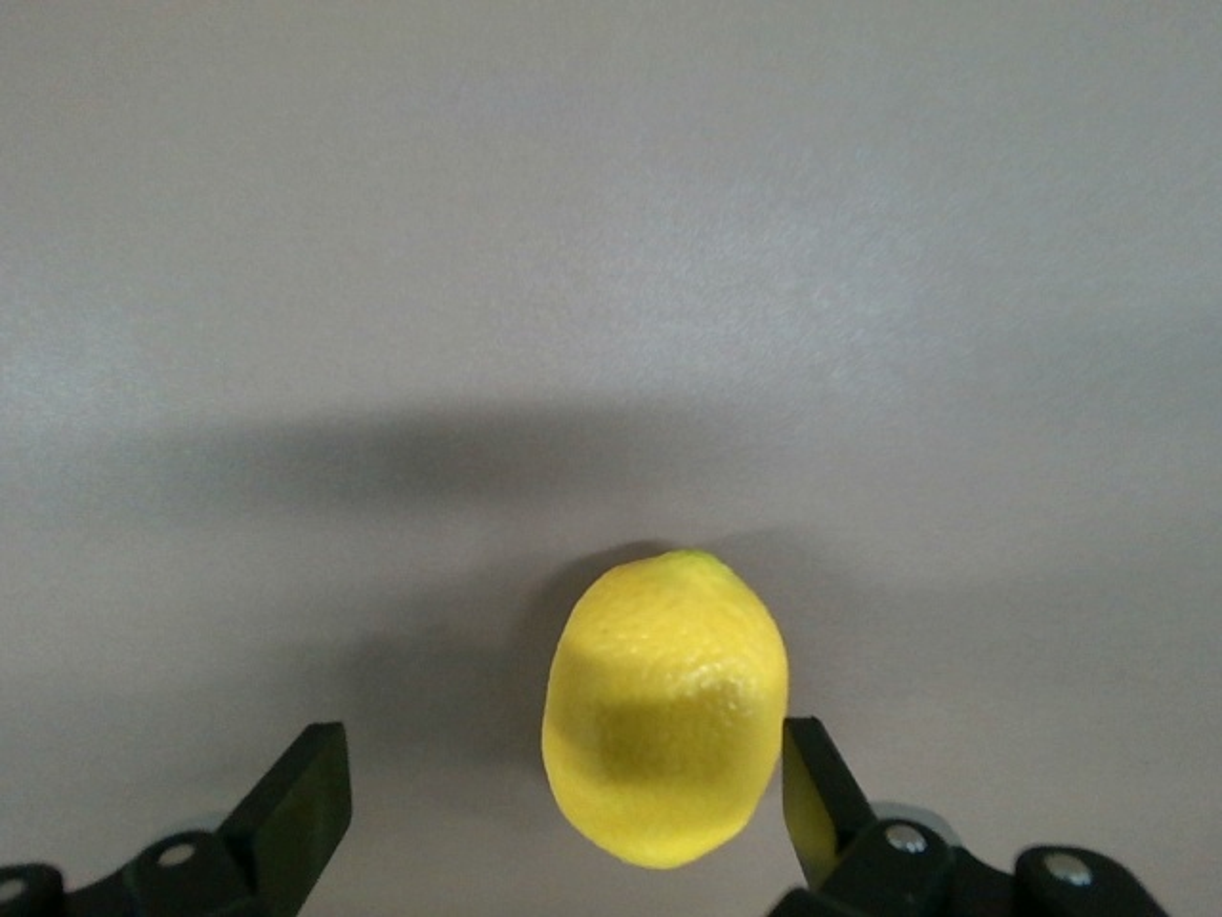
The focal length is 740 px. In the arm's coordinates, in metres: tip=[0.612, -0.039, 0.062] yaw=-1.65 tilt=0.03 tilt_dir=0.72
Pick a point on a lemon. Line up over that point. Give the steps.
Lemon: pixel (667, 705)
Going straight down, the gripper lands at: (570, 711)
Gap right in the image ≈ 0.023 m
Gap up in the image ≈ 0.004 m
Image right, in the arm's axes = (cos(yaw), sin(yaw)) = (cos(-1.65), sin(-1.65)) = (-0.079, -0.997)
Image up, in the arm's axes = (-sin(yaw), cos(yaw)) = (0.997, -0.079)
Move = gap right * image right + gap up * image up = 0.023 * (-0.079, -0.997) + 0.004 * (0.997, -0.079) = (0.002, -0.023) m
New position = tip + move = (0.612, -0.039) + (0.002, -0.023) = (0.614, -0.062) m
Distance to move = sqrt(0.002^2 + (-0.023)^2) = 0.023 m
Lined up before moving (within 0.02 m)? 0.023 >= 0.02, so no
